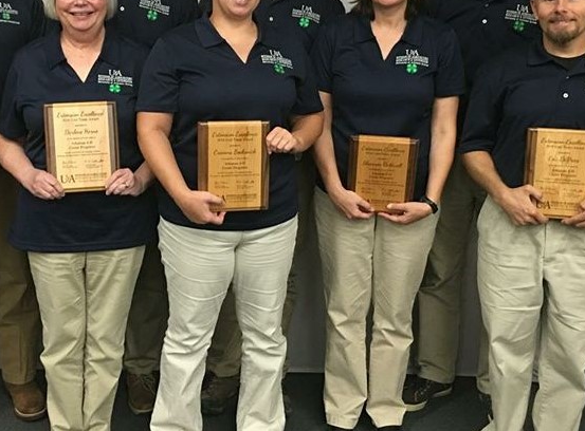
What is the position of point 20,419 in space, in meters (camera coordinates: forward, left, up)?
(2.96, 1.07, -0.81)

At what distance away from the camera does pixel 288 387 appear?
3.32 metres

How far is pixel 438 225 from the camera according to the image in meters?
3.08

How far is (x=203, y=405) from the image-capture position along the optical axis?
9.97 feet

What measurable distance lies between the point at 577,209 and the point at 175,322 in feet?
4.27

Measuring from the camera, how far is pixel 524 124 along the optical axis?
7.89 feet

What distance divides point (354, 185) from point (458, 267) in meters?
0.82

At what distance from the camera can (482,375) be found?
3.21 m

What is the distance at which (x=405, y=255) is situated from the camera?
8.70 feet

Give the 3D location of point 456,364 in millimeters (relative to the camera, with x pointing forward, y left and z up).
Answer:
(3509, -732, -670)

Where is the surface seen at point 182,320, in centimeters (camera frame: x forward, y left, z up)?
(243, 35, -34)

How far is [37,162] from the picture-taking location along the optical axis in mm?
2341

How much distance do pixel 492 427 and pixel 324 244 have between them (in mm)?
855

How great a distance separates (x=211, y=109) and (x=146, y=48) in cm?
42

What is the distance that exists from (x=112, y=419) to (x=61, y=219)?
100cm

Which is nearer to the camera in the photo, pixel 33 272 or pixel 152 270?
pixel 33 272

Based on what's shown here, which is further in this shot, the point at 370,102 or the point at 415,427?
the point at 415,427

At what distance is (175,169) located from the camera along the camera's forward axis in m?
2.23

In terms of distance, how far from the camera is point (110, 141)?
230cm

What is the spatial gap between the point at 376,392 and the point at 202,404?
693 mm

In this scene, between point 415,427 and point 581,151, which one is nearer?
point 581,151
